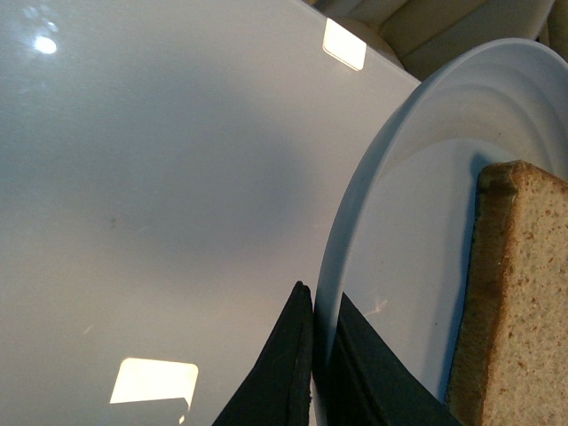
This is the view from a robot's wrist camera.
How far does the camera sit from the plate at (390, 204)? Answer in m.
Approximately 0.123 m
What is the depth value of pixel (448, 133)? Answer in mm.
Approximately 139 mm
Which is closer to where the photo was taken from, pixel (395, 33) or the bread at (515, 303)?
The bread at (515, 303)
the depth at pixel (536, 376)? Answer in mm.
Approximately 141 mm
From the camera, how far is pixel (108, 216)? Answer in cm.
Approximately 30.4 cm
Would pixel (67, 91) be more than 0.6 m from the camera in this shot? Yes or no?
No
